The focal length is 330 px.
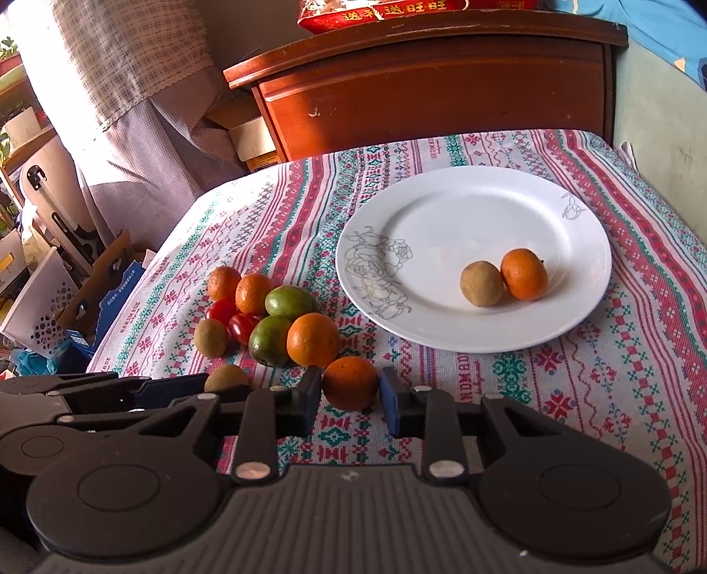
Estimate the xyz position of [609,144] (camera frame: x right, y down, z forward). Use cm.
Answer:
(34.1, -20.0, 29.3)

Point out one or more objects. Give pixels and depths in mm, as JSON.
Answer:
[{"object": "plate", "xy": [442, 212], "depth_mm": 263}, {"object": "orange", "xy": [351, 382], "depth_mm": 136}]

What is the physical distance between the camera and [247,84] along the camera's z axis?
0.35 m

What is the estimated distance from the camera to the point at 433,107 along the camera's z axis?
0.33 meters

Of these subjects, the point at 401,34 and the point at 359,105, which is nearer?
the point at 401,34

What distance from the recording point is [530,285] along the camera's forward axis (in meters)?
0.17

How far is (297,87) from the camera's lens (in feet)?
1.12

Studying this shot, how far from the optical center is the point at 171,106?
447mm

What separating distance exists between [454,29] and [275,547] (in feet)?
1.29

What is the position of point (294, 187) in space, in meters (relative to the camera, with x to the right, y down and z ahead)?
(-0.064, -0.130, 0.374)

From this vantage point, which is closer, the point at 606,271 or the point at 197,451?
the point at 197,451

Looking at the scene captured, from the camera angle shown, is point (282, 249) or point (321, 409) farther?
point (282, 249)

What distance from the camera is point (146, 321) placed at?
0.918 ft

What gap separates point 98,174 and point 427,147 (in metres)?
0.60

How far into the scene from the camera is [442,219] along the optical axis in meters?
0.26

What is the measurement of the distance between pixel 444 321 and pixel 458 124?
0.28 meters

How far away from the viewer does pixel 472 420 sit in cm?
8.5

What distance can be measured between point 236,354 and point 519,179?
27.8 cm
